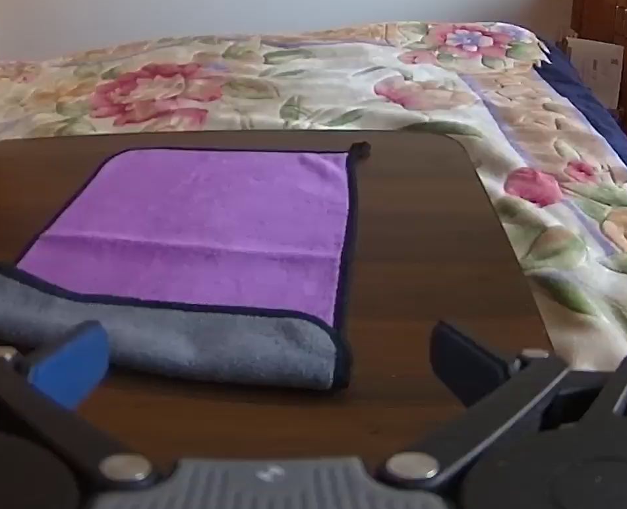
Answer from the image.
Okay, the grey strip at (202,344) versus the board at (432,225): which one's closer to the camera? Weighing the grey strip at (202,344) against the board at (432,225) for camera distance, the nearer is the grey strip.
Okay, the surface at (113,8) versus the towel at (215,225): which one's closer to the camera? Weighing the surface at (113,8) against the towel at (215,225) for camera distance, the nearer is the towel at (215,225).
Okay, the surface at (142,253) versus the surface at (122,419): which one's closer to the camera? Weighing the surface at (142,253) against the surface at (122,419) for camera distance, the nearer is the surface at (122,419).
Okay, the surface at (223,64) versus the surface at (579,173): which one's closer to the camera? Weighing the surface at (223,64) against the surface at (579,173) for camera distance, the nearer is the surface at (579,173).
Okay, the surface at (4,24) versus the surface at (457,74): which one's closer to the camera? Weighing the surface at (4,24) against the surface at (457,74) for camera distance, the nearer is the surface at (457,74).
